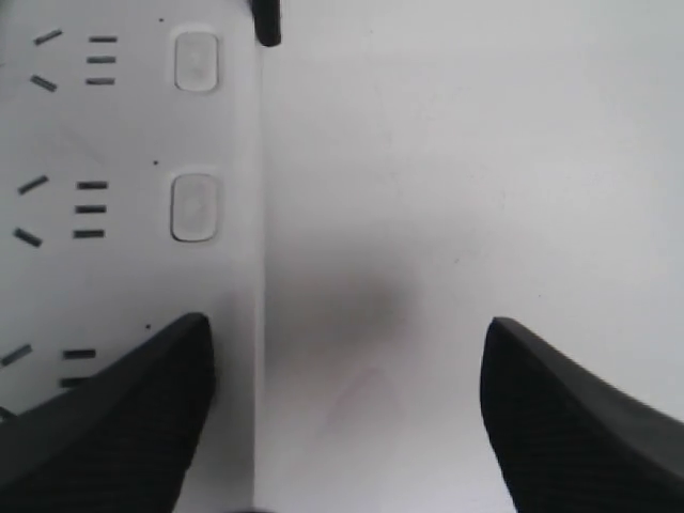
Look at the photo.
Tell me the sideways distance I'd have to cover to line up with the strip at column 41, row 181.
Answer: left by 2.9 inches
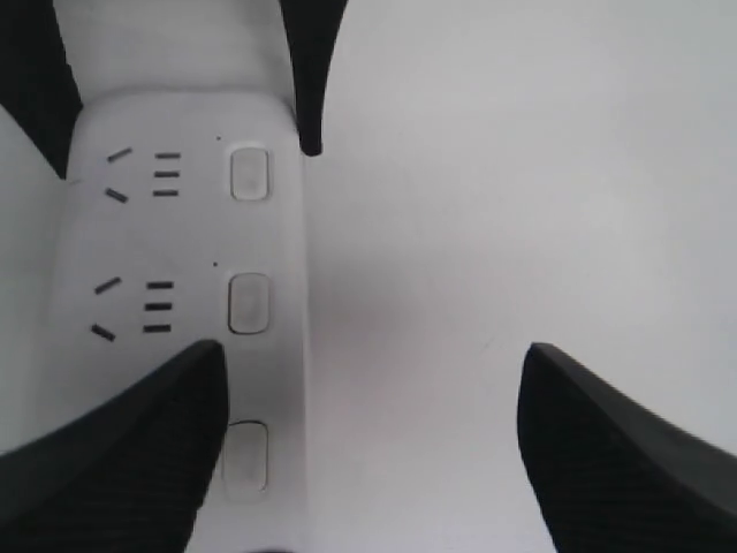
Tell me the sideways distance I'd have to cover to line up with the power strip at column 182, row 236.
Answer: left by 2.2 inches
